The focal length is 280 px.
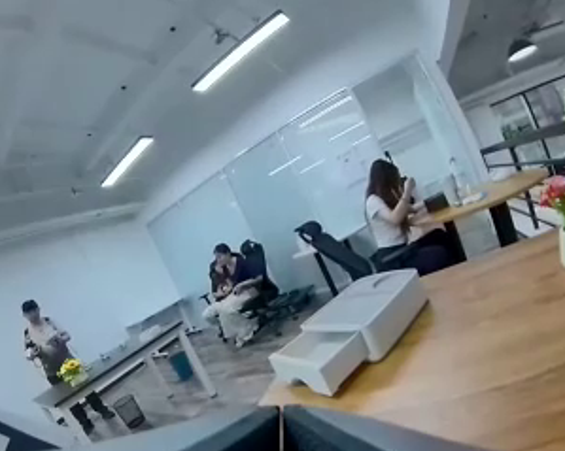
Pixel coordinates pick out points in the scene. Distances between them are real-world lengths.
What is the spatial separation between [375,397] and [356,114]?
359.3 centimetres

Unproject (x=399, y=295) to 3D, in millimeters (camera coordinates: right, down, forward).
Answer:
(252, 145, 573)

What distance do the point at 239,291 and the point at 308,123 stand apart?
2381mm

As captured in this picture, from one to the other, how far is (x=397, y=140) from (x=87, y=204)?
4.916 m

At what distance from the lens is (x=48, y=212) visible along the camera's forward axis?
3772mm

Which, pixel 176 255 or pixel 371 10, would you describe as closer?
pixel 371 10

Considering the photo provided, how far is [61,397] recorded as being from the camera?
4.388ft

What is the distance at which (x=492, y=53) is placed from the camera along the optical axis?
13.936 feet

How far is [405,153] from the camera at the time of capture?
3556 mm

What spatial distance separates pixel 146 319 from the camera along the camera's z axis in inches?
179.42

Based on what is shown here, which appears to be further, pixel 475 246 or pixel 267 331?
pixel 267 331

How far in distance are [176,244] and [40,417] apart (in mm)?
3513

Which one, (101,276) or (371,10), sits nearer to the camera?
(371,10)

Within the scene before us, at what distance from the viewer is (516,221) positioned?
262.4cm

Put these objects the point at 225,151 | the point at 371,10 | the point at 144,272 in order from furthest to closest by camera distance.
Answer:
the point at 144,272 → the point at 225,151 → the point at 371,10

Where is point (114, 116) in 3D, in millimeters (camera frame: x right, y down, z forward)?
(-2422, -1656, 3743)

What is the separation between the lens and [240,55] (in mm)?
2665

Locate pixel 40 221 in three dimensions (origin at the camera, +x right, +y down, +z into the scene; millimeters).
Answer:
(-3640, -159, 3552)

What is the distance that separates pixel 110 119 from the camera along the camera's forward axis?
3.784 meters

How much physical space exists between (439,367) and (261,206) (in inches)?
151.64

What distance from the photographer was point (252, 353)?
2.877 meters

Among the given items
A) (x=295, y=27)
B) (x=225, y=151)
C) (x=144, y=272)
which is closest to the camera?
(x=295, y=27)

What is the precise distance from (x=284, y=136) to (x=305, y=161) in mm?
452
